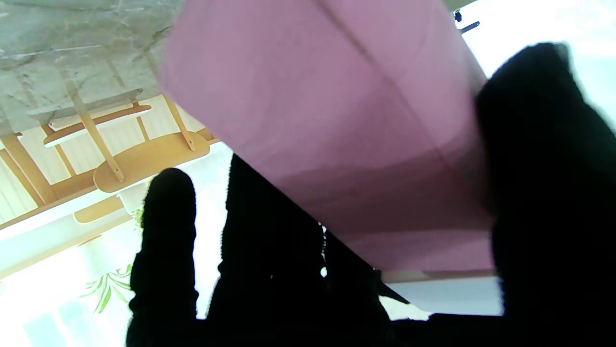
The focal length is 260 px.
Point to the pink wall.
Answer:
[336,120]

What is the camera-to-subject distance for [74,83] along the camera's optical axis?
0.886 feet

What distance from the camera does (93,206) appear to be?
39.0 cm

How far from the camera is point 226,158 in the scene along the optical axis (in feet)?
1.56

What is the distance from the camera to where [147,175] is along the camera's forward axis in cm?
42.2

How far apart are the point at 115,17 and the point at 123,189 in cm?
29.8

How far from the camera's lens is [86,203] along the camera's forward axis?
1.270ft

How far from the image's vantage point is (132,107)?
43.4 cm

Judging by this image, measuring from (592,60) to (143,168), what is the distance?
1756 millimetres

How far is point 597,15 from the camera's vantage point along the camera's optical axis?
106.8 cm

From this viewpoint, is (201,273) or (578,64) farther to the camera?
(578,64)

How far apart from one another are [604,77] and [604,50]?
0.11m

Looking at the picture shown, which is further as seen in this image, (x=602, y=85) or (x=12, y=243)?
(x=602, y=85)

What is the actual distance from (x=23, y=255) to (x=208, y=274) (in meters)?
0.25

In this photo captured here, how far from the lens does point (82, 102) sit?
339mm

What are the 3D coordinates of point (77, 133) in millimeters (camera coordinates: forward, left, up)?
(401, 345, 64)

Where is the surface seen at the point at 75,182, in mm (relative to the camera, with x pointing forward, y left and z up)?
(388, 337, -11)

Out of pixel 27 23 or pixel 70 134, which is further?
pixel 70 134
